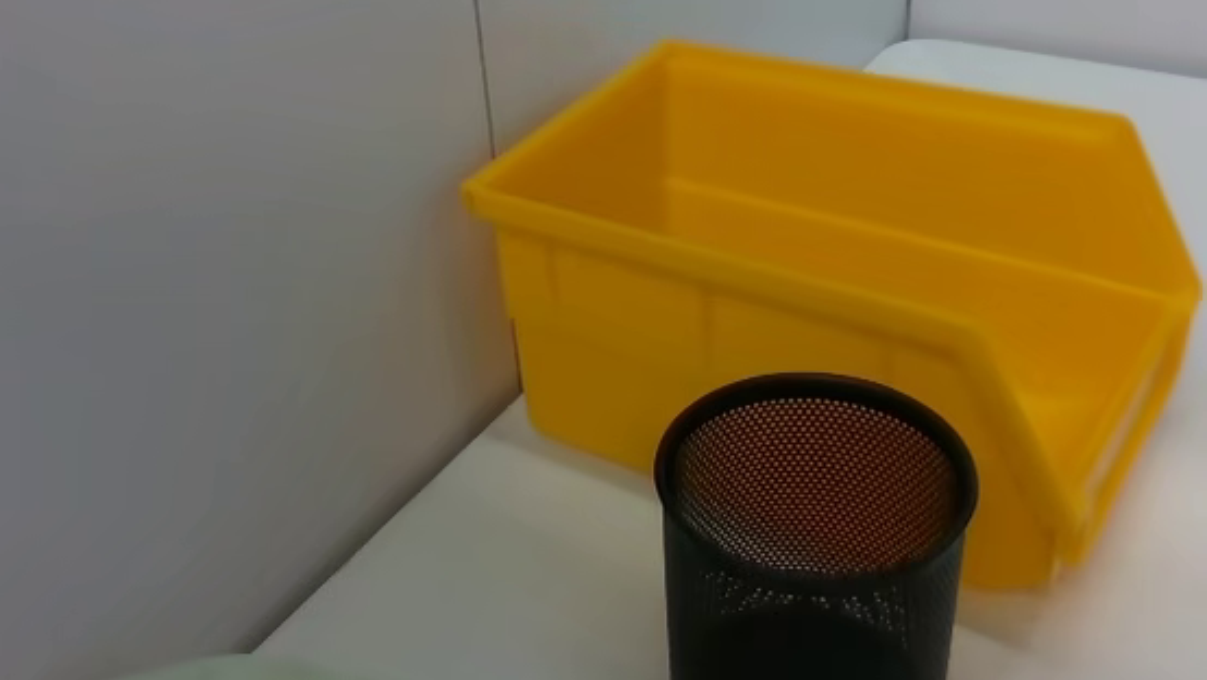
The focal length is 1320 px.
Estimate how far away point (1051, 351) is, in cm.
49.3
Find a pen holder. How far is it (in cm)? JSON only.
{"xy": [815, 587], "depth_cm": 32.1}
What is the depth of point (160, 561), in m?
0.416
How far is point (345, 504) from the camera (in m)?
0.486
